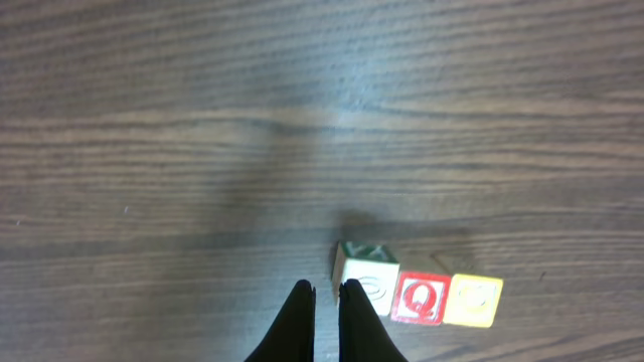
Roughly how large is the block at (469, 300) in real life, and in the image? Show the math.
Real size ≈ 2.9 cm
Endpoints: (447, 296), (496, 305)
Size in the image = √((496 - 447)² + (305 - 296)²) = 50 px
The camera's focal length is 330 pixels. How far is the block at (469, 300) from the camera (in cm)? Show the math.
Depth = focal length × real size / size in the image = 330 × 2.9 / 50 = 19.1 cm
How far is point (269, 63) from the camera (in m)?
0.18
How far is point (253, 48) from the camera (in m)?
0.18
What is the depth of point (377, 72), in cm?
18.9
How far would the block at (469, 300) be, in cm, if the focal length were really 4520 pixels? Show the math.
Depth = focal length × real size / size in the image = 4520 × 2.9 / 50 = 262.2 cm
